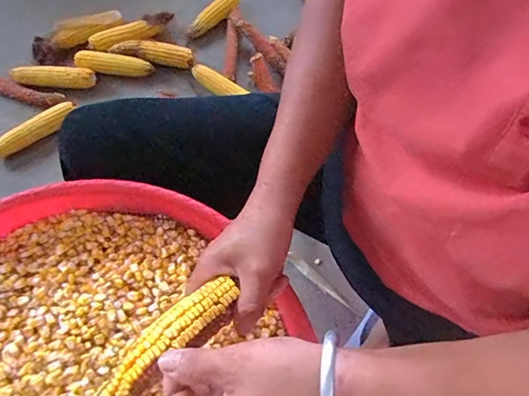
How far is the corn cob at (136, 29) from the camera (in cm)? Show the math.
Edge pixels: (88, 47), (173, 16)
True span ≈ 22.9 cm
Apparent span = √((173 − 88)² + (47 − 16)²) = 90 px
Focal length ≈ 420 px
Depth = focal length × true span / apparent span = 420 × 22.9 / 90 = 106.9 cm
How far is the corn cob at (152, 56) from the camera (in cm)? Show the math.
Edge pixels: (110, 47), (194, 64)
True span ≈ 21.1 cm
Apparent span = √((194 − 110)² + (64 − 47)²) = 86 px
Depth = focal length × true span / apparent span = 420 × 21.1 / 86 = 103.0 cm
